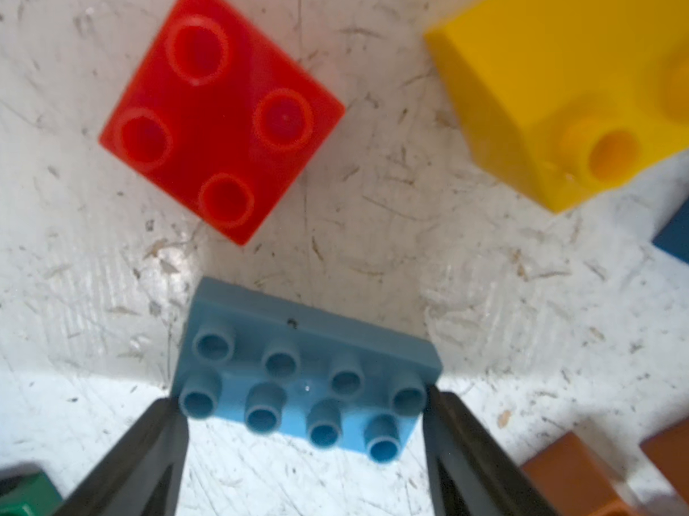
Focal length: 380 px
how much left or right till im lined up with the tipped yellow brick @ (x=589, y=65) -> right 4.4 cm
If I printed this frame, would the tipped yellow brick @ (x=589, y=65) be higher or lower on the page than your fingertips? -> higher
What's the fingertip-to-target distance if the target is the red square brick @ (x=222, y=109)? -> 7.3 cm
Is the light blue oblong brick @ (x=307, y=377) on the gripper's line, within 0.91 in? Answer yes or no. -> yes
